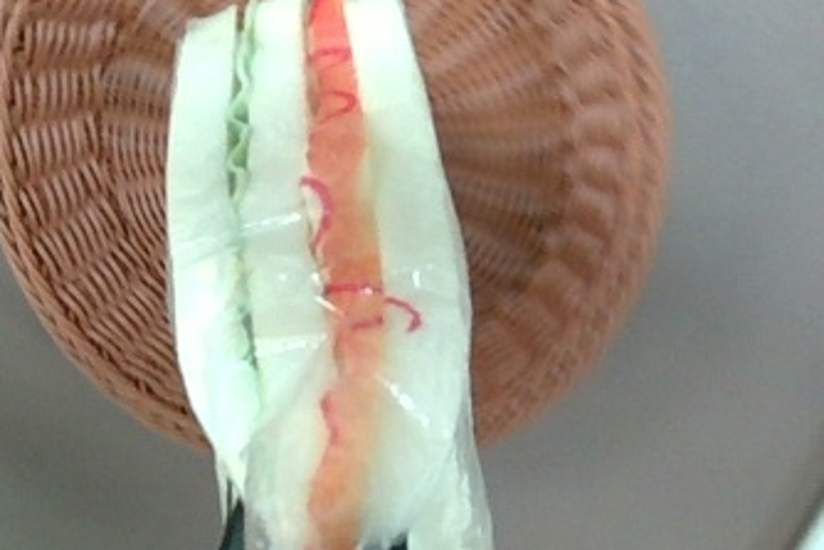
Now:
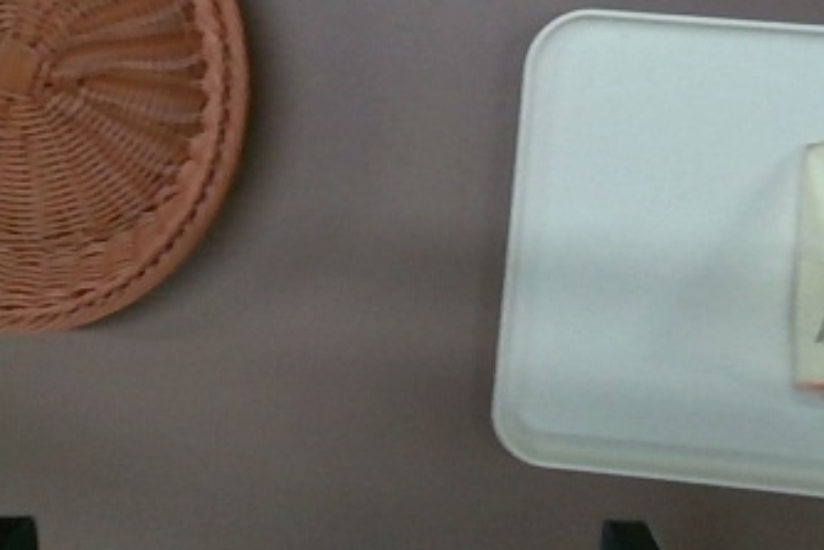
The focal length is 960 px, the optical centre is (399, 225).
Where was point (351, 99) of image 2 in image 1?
[699, 305]
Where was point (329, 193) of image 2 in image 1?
[628, 395]
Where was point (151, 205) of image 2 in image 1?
hidden
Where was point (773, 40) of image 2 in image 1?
out of view
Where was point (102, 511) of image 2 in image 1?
out of view
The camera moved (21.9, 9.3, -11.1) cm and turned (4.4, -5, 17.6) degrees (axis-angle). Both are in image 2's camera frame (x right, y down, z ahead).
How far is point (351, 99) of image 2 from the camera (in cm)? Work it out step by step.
In image 1: (699, 305)
Lens distortion: small
Without the rotation = (699, 305) rotated by (-4.4, 5, -17.6) degrees = (817, 271)
Parallax in x = 817 - 351 = 466 px
Pixels from centre = 817 - 399 = 418 px
Depth = (focal length * move right - pixels from centre * move ahead) / parallax = (960 * 21.9 - 418 * (-11.1)) / 466 = (21024 - (-4639.8)) / 466 = 25663.8 / 466 = 55.1 cm
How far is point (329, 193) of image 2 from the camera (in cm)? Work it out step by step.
In image 1: (628, 395)
Lens distortion: small
Without the rotation = (628, 395) rotated by (-4.4, 5, -17.6) degrees = (776, 383)
Parallax in x = 776 - 329 = 447 px
Pixels from centre = 776 - 399 = 377 px
Depth = (focal length * move right - pixels from centre * move ahead) / parallax = (960 * 21.9 - 377 * (-11.1)) / 447 = (21024 - (-4184.7)) / 447 = 25208.7 / 447 = 56.4 cm
